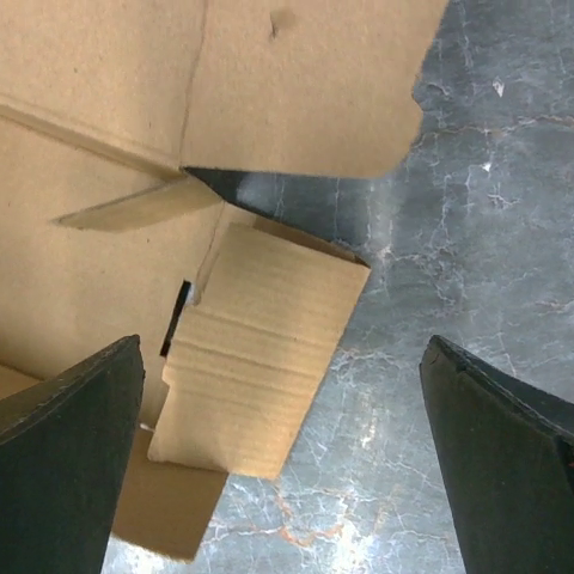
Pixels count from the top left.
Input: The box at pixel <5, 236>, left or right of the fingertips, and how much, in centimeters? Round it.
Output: left by 10
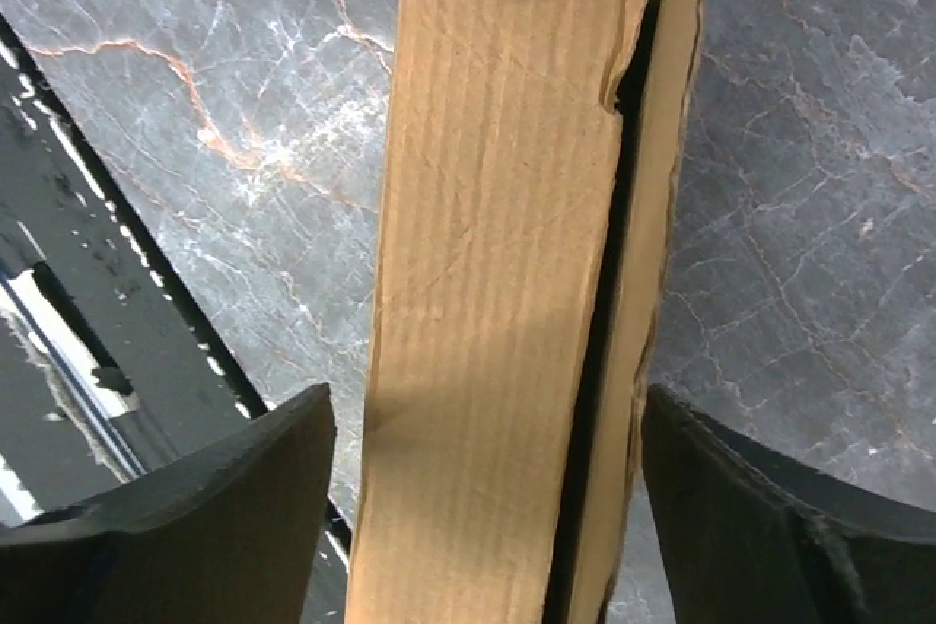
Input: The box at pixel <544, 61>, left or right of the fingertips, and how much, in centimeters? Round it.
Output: right by 1
